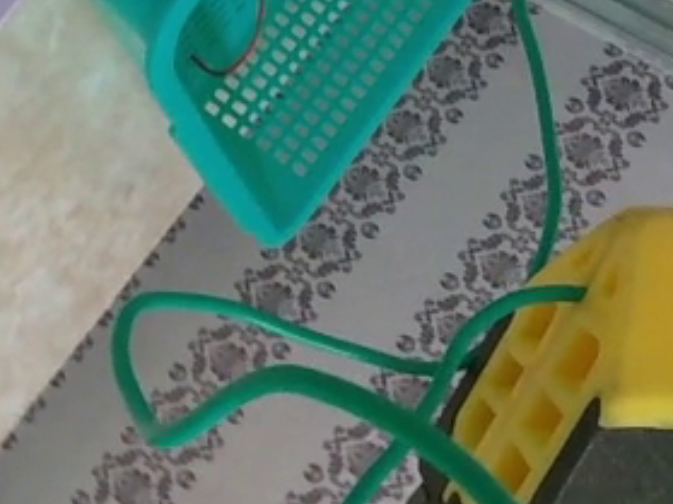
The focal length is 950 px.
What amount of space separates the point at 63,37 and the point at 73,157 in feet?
0.275

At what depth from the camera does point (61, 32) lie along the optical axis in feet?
1.550

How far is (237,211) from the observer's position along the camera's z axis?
1.654 feet

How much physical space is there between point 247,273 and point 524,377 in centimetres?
59.5

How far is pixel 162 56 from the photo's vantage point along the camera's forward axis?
1.200 feet

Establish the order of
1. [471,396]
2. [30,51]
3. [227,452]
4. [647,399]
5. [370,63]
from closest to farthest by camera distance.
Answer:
[647,399], [471,396], [30,51], [370,63], [227,452]

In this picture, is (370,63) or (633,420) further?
(370,63)

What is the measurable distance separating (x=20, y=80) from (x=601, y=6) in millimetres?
494

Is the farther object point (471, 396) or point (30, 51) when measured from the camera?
point (30, 51)

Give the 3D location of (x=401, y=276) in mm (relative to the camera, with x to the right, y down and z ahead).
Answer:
(51, 19, 741)

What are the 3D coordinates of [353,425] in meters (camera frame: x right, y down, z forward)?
(0.013, 0.130, 0.709)

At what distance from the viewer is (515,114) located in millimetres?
774

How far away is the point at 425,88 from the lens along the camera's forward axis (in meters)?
0.790

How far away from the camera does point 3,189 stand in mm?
501

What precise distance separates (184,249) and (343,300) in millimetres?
137

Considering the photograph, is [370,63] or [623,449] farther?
[370,63]

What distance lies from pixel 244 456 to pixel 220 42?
307 millimetres

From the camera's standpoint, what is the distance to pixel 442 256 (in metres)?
0.742

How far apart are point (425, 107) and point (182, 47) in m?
0.278

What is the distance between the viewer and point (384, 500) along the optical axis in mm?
688

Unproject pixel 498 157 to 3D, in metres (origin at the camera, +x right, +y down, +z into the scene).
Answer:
(0.130, -0.075, 0.764)

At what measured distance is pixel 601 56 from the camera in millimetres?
780

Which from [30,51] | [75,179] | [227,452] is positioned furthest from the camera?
[227,452]
